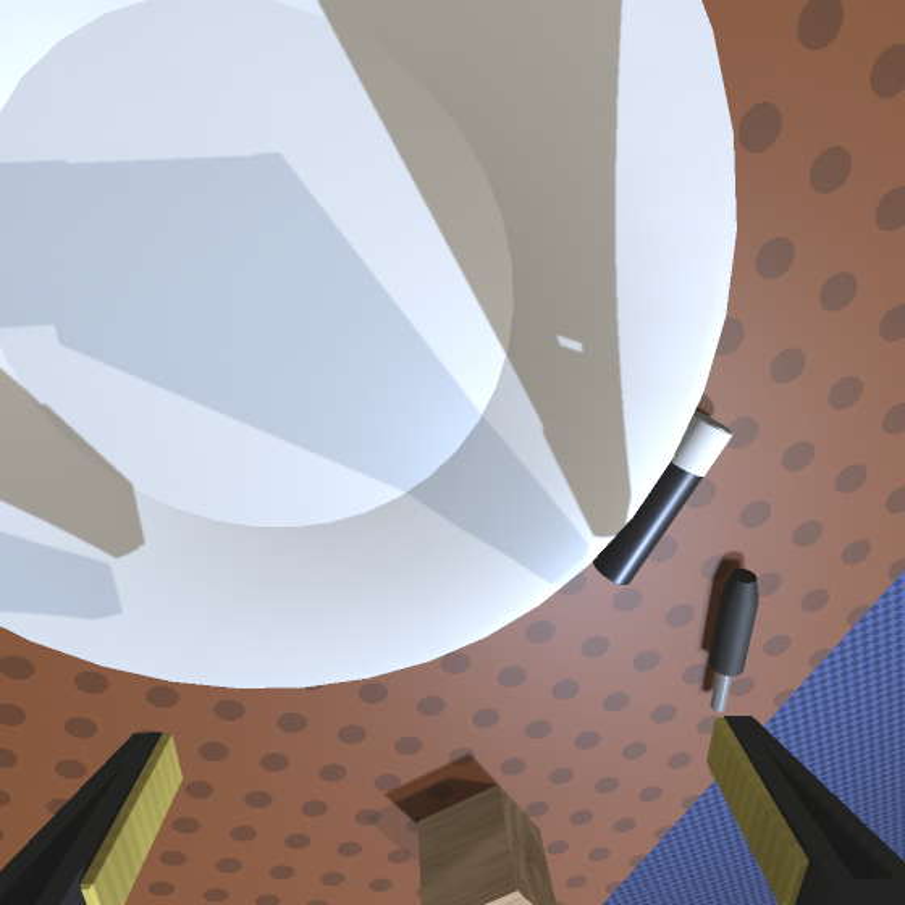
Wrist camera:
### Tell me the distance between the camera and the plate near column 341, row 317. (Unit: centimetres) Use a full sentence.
The plate near column 341, row 317 has a depth from the camera of 11.1cm.

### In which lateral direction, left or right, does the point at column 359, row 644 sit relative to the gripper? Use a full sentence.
In this image, the point at column 359, row 644 sits on the gripper's left.

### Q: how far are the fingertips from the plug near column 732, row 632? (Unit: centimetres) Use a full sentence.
The Euclidean distance from the gripper fingertips to the plug near column 732, row 632 is 9.2cm.

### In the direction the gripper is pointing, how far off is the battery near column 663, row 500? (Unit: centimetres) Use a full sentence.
The battery near column 663, row 500 lies ahead of the gripper tips, along the gripper axis, by 4.1cm.

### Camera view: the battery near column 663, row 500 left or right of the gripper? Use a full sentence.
With the gripper as reference, the battery near column 663, row 500 sits to the right.

